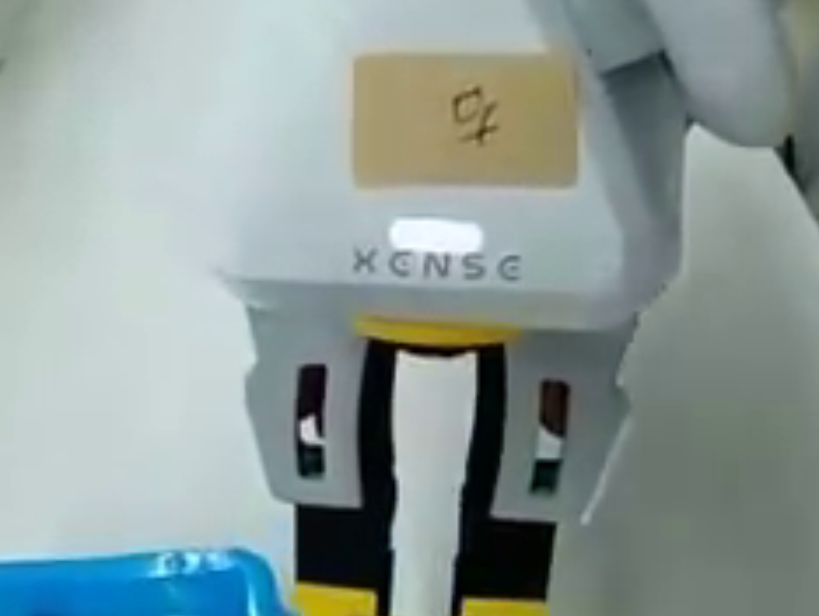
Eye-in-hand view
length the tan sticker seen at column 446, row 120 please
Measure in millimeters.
I'd say 25 millimeters.
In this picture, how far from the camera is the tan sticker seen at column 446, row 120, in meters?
Close to 0.08 meters.
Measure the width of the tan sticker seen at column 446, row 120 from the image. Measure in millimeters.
About 15 millimeters.
